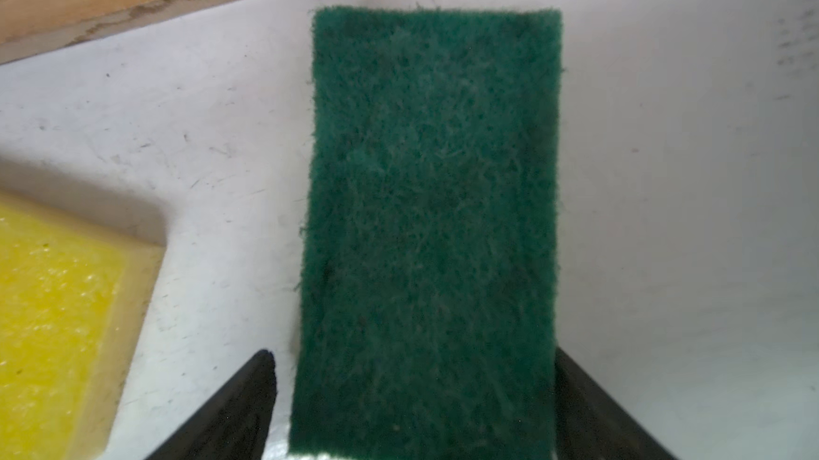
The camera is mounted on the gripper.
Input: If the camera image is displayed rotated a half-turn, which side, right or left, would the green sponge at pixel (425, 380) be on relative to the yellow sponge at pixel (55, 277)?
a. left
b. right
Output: a.
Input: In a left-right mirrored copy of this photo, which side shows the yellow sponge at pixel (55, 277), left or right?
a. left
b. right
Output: b.
